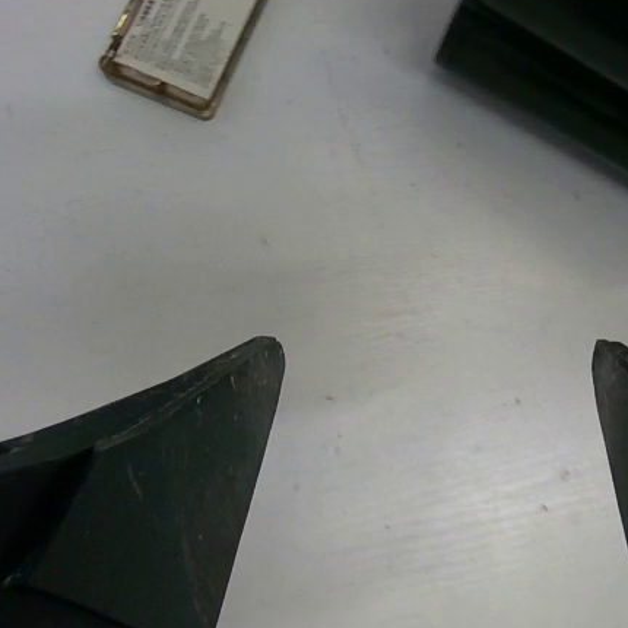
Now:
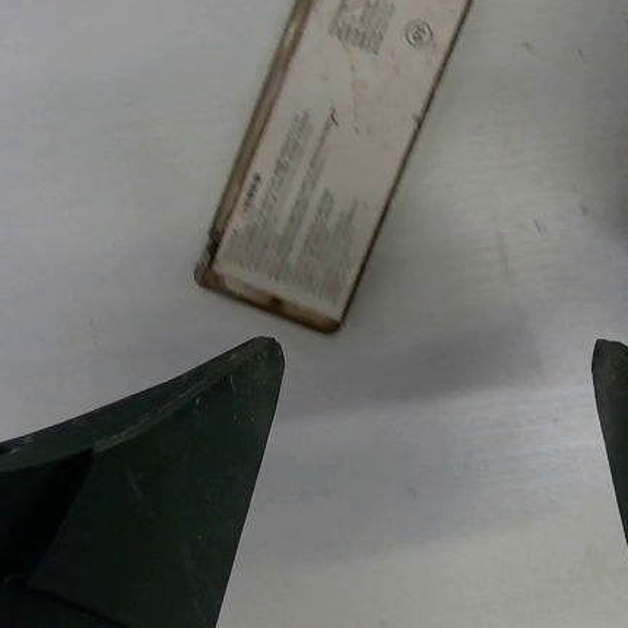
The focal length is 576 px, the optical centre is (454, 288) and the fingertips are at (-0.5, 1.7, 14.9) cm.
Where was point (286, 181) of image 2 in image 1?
[173, 6]
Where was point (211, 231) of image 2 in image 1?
[114, 36]
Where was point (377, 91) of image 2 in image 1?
out of view
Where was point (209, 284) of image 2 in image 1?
[110, 70]
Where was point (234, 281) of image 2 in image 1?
[130, 69]
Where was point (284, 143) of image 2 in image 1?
out of view
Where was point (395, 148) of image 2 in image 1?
out of view
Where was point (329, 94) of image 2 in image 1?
out of view
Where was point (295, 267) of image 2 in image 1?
[177, 62]
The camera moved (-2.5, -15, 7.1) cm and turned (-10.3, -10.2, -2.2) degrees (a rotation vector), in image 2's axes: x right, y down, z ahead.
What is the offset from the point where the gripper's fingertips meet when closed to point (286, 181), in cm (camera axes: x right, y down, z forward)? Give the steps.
Match in image 1: (173, 6)
Lens distortion: small
Without the rotation = (173, 6) rotated by (10.3, 10.2, 2.2) degrees = (281, -120)
Parallax in y = -120 - 181 = -301 px
Pixels from centre = -120 - 288 = -408 px
Depth = (focal length · move down - pixels from centre · move ahead) / parallax = (576 · (-15) - (-408) · 7.1) / (-301) = (-8640 - (-2896.8)) / (-301) = -5743.2 / (-301) = 19.1 cm
Right of the camera = (x - centre x) · depth / focal length = (286 - 454) · 19.1 / 576 = -5.6 cm
Down from the camera = (y - centre y) · depth / focal length = (181 - 288) · 19.1 / 576 = -3.5 cm
Offset = (right, down, depth) - fingertips = (-5.6, -3.5, 19.1) - (-0.5, 1.7, 14.9) = (-5.1, -5.2, 4.2) cm
Between the fingers? no
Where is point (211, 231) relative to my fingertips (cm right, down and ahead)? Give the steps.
Match in image 1: (114, 36)
Lens distortion: small
Without the rotation = (114, 36) rotated by (10.3, 10.2, 2.2) degrees = (226, -82)
Parallax in y = -82 - 231 = -313 px
Pixels from centre = -82 - 288 = -370 px
Depth = (focal length · move down - pixels from centre · move ahead) / parallax = (576 · (-15) - (-370) · 7.1) / (-313) = (-8640 - (-2627)) / (-313) = -6013 / (-313) = 19.2 cm
Right of the camera = (x - centre x) · depth / focal length = (211 - 454) · 19.2 / 576 = -8.1 cm
Down from the camera = (y - centre y) · depth / focal length = (231 - 288) · 19.2 / 576 = -1.9 cm
Offset = (right, down, depth) - fingertips = (-8.1, -1.9, 19.2) - (-0.5, 1.7, 14.9) = (-7.6, -3.6, 4.3) cm
Between the fingers? no
